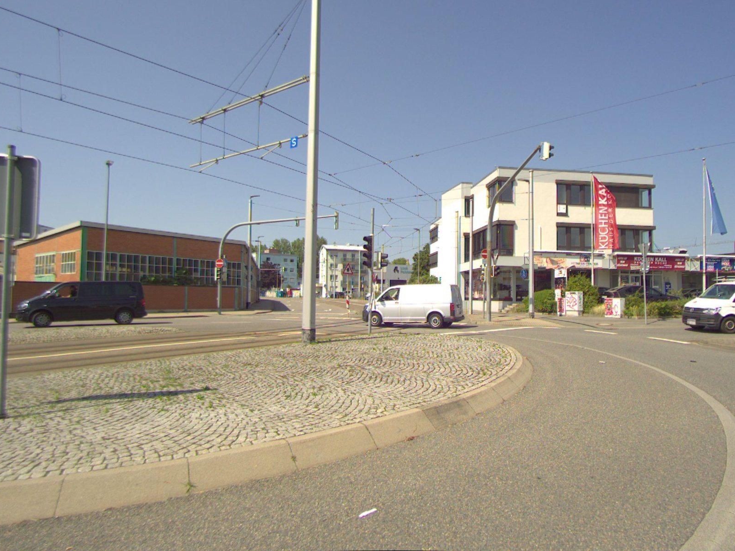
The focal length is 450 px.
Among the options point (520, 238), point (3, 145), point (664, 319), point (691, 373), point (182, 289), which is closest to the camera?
point (3, 145)

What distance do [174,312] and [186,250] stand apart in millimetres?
7656

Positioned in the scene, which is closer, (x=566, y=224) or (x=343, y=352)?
(x=343, y=352)

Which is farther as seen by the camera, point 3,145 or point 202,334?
point 202,334

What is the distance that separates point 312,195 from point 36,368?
7084 mm

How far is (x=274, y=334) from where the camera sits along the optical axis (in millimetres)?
16616

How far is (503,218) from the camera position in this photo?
36.3 metres

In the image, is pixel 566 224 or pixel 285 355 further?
pixel 566 224

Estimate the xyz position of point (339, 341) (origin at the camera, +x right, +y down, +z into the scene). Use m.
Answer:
(-0.72, 1.67, 11.93)

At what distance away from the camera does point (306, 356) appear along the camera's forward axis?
9003 millimetres

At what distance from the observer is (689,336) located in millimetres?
15020

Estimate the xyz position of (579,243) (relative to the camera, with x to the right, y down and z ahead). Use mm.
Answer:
(17781, -2631, 37007)

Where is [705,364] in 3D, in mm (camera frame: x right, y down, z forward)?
(6961, 1762, 8893)

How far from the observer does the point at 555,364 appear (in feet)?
27.4

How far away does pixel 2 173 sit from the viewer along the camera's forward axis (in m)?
4.97

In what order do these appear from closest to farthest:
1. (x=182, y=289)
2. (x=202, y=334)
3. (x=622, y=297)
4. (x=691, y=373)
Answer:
(x=691, y=373) → (x=202, y=334) → (x=622, y=297) → (x=182, y=289)

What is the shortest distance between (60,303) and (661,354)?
22.5m

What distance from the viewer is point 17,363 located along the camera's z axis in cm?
1016

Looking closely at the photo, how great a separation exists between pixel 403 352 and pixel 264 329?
10908 mm

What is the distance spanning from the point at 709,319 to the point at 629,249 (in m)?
19.8

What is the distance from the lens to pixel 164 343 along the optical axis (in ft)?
44.8

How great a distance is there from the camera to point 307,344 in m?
11.5

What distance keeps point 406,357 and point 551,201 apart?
3270 centimetres
